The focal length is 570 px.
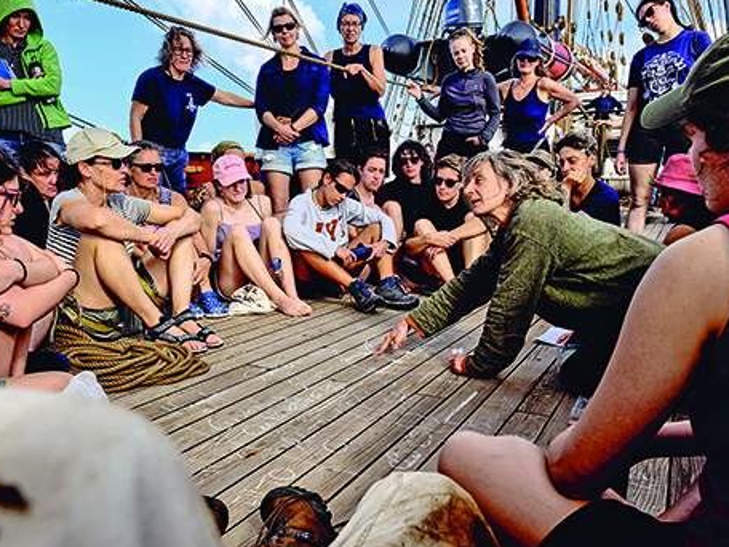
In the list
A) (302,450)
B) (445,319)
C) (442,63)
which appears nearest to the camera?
(302,450)

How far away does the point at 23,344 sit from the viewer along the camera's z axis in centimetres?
202

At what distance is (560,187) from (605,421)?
2657mm

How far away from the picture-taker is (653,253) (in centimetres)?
199

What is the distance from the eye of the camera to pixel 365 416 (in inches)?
82.6

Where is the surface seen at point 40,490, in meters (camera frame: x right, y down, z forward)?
(-0.15, 0.10, 0.26)

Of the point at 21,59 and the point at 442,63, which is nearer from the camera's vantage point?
the point at 21,59

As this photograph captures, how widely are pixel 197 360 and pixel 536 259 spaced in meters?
1.55

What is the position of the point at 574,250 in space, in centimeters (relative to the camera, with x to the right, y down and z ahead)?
(76, -8, 208)

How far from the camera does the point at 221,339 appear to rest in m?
3.10

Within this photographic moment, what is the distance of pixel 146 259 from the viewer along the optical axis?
336cm

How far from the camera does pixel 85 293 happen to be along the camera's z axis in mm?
2941

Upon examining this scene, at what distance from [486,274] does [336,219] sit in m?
2.01

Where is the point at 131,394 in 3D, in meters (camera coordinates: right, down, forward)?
(-0.93, 0.48, 2.28)

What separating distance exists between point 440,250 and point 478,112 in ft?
4.40

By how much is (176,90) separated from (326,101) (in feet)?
3.74

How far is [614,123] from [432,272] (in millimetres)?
10597

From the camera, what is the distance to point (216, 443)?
1.84 m

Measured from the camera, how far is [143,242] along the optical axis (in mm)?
3030

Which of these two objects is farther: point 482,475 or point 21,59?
point 21,59

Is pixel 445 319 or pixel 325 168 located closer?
pixel 445 319

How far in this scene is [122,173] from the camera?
122 inches

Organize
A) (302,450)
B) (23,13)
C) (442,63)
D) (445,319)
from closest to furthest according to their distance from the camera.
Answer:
(302,450)
(445,319)
(23,13)
(442,63)
